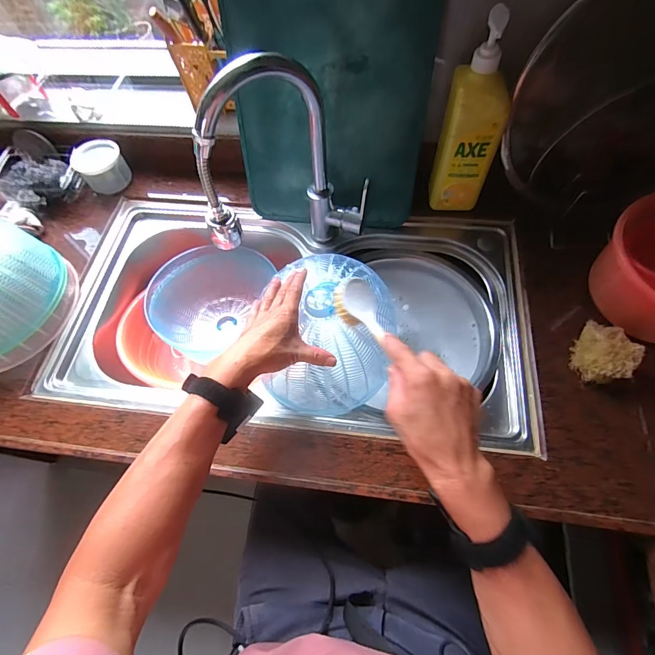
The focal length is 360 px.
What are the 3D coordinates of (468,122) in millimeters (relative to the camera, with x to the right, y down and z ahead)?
(206, -298, 546)

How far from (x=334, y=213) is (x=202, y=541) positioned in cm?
98.8

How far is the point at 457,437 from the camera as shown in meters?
0.32

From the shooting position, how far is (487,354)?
1.971 feet

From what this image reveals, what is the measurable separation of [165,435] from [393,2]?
59.5 cm

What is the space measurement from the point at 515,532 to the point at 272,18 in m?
0.68

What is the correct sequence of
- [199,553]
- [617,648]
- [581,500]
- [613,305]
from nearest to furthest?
[581,500], [613,305], [617,648], [199,553]

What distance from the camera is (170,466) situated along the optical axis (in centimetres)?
33.8

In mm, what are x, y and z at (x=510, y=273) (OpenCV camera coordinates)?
(321, -94, 640)

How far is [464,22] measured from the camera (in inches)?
21.73

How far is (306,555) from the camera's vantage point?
22.36 inches

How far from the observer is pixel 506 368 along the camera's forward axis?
568mm

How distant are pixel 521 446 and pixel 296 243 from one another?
1.684 ft

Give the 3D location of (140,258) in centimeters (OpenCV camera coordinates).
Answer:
(-37.2, -13.6, 73.6)

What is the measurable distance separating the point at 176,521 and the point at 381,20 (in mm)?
650

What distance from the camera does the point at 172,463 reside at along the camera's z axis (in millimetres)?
340

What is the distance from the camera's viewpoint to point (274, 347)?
1.396 feet

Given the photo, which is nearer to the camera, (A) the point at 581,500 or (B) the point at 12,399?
(A) the point at 581,500

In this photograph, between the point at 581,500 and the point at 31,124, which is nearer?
the point at 581,500

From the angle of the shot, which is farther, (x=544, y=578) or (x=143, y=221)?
(x=143, y=221)

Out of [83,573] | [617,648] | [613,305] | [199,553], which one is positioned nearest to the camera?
[83,573]

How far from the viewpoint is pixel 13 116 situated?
0.74 metres

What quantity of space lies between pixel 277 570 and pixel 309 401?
0.918 feet
